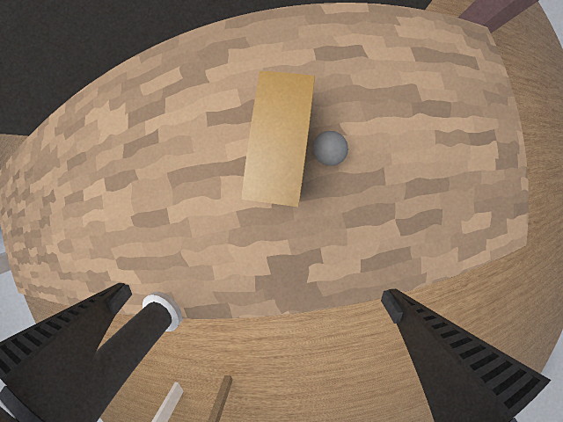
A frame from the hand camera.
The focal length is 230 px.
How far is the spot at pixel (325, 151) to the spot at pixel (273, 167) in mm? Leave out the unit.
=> 87
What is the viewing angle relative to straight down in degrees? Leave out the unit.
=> 8
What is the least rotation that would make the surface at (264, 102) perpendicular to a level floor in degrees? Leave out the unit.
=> 90
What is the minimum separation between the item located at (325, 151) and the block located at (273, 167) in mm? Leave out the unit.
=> 11
